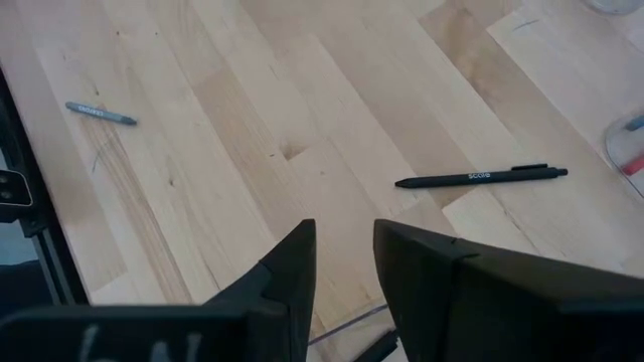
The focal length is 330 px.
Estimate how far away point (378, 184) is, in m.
0.30
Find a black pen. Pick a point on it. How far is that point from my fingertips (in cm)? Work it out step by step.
Where the fingertips would meet: at (354, 236), depth: about 10.9 cm
Black pen: at (528, 172), depth: about 28.4 cm
Ahead = object depth - fingertip depth = 28.4 - 10.9 = 17.5 cm
Right of the fingertips: about 16.8 cm
Down from the fingertips: about -2.5 cm
Distance = sqrt(ahead^2 + right^2 + down^2) = sqrt(17.5^2 + 16.8^2 + (-2.5)^2) = 24.4 cm
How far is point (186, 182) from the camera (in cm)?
33.0
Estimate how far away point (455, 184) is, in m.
0.29
